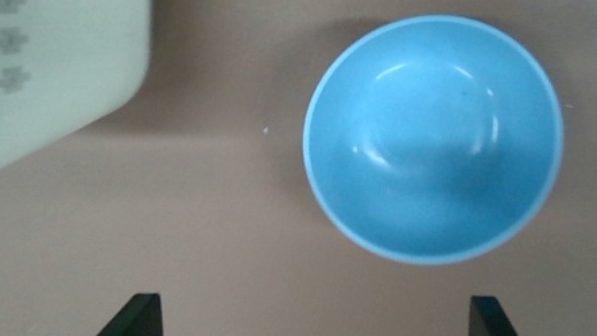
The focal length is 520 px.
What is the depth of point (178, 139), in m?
0.331
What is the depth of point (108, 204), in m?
0.342
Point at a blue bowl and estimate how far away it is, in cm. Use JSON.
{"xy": [431, 142], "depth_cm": 31.5}
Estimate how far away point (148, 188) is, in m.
0.339
